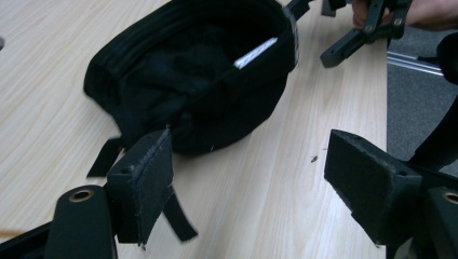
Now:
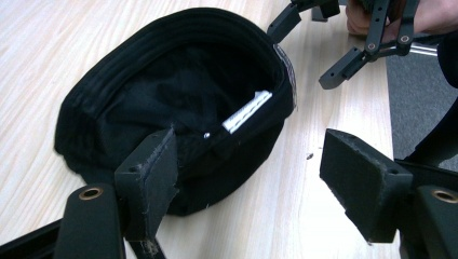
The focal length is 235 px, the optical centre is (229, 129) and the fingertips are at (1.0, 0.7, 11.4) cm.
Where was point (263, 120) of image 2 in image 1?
[266, 65]
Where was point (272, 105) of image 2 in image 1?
[276, 49]
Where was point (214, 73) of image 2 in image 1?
[227, 49]
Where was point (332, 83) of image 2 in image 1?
[332, 60]
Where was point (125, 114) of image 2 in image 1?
[144, 79]
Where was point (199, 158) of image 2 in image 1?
[209, 91]
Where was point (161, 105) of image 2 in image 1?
[177, 73]
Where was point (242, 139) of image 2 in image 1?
[249, 77]
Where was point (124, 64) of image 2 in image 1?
[149, 32]
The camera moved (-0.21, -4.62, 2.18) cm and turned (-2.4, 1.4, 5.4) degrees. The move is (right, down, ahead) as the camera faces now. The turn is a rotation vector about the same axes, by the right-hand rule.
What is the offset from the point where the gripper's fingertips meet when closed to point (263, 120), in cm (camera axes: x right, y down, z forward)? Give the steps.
Match in image 1: (266, 65)
Lens distortion: small
Without the rotation = (266, 65) rotated by (2.4, -1.4, -5.4) degrees = (254, 52)
Disparity in y = 52 - 120 = -68 px
Pixels from centre = 52 - 129 = -77 px
Depth = (focal length × move down - pixels from centre × move ahead) / disparity = (235 × (-4.62) - (-77) × 2.18) / (-68) = (-1085.7 - (-167.86)) / (-68) = -917.84 / (-68) = 13.5 cm
Right of the camera = (x - centre x) × depth / focal length = (263 - 229) × 13.5 / 235 = 2.0 cm
Down from the camera = (y - centre y) × depth / focal length = (120 - 129) × 13.5 / 235 = -0.5 cm
From the fingertips = (right, down, depth) - fingertips = (2.0, -0.5, 13.5) - (1.0, 0.7, 11.4) = (1.0, -1.2, 2.1) cm
Would the fingertips close on that exact spot? no
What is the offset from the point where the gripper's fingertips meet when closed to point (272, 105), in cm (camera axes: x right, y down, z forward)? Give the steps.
Match in image 1: (276, 49)
Lens distortion: small
Without the rotation = (276, 49) rotated by (2.4, -1.4, -5.4) degrees = (262, 34)
Disparity in y = 34 - 105 = -71 px
Pixels from centre = 34 - 129 = -95 px
Depth = (focal length × move down - pixels from centre × move ahead) / disparity = (235 × (-4.62) - (-95) × 2.18) / (-71) = (-1085.7 - (-207.1)) / (-71) = -878.6 / (-71) = 12.4 cm
Right of the camera = (x - centre x) × depth / focal length = (272 - 229) × 12.4 / 235 = 2.3 cm
Down from the camera = (y - centre y) × depth / focal length = (105 - 129) × 12.4 / 235 = -1.3 cm
From the fingertips = (right, down, depth) - fingertips = (2.3, -1.3, 12.4) - (1.0, 0.7, 11.4) = (1.3, -2.0, 1.0) cm
Would the fingertips close on that exact spot? no
